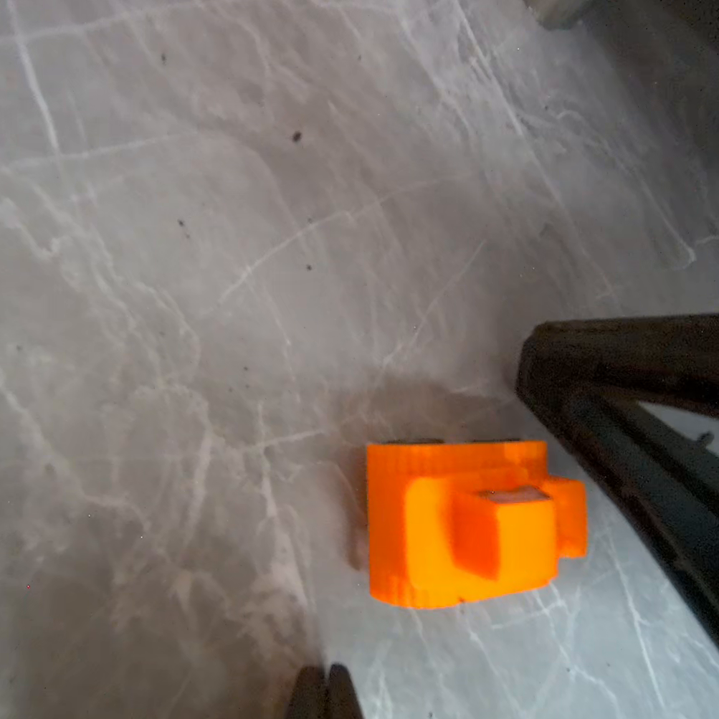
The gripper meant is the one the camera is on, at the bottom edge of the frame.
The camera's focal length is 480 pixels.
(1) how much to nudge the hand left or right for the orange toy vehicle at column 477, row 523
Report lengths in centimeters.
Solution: Right 2.6 cm.
